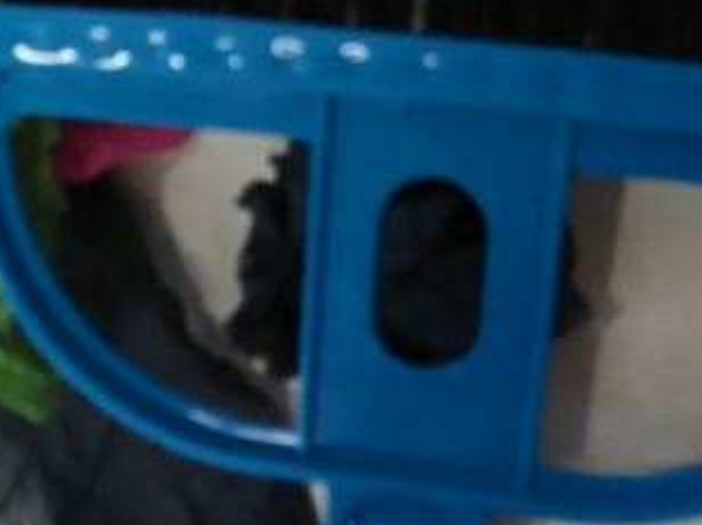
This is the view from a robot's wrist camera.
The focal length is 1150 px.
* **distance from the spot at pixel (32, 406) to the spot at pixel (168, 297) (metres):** 0.022
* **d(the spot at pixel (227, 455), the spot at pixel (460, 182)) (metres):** 0.040
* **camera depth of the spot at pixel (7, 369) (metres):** 0.136
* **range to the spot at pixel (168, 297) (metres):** 0.144
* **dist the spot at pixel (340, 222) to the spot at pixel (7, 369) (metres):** 0.047
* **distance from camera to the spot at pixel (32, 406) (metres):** 0.136
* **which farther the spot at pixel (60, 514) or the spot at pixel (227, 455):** spot at pixel (60, 514)
